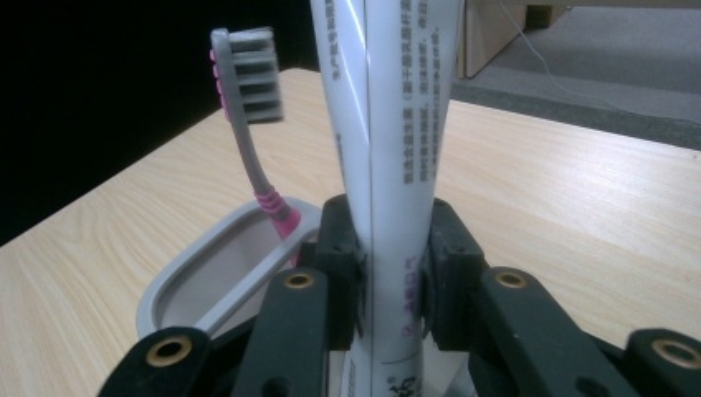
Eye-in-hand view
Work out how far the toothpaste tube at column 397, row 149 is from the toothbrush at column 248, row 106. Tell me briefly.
About 5.9cm apart.
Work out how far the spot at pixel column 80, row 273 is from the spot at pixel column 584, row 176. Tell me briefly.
About 43.8cm apart.
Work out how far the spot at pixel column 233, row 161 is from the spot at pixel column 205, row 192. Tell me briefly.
About 5.1cm apart.
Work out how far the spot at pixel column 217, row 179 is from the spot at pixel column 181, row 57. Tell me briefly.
About 25.3cm apart.
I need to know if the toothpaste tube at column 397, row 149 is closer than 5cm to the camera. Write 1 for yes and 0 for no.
0
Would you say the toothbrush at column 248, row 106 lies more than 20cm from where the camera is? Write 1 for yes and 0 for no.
0
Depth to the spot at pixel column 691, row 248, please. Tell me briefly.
Its depth is about 22.2cm.
